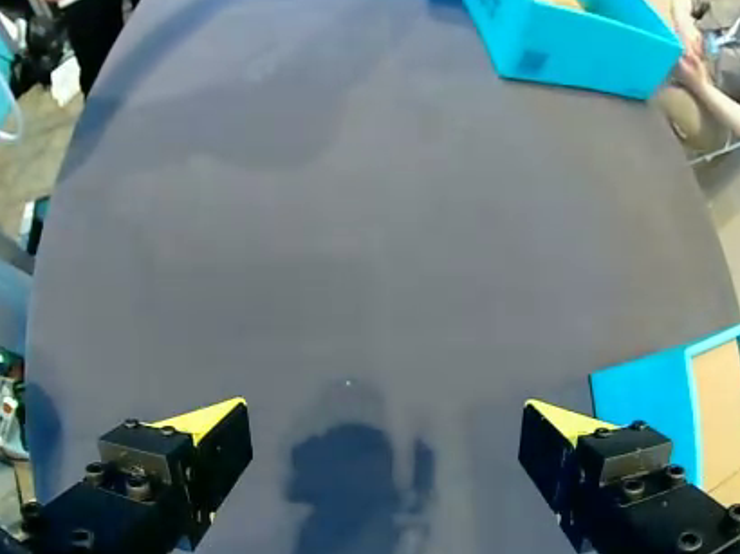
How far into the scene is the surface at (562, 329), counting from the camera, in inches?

It's roughly 14.0 inches from the lens.

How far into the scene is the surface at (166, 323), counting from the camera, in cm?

About 34.1 centimetres.

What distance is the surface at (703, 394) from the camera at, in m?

0.336 metres.

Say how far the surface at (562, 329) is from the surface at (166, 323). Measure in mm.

~401 millimetres

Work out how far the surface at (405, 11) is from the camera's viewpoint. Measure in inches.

20.1 inches.

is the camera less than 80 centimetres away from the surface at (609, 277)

Yep

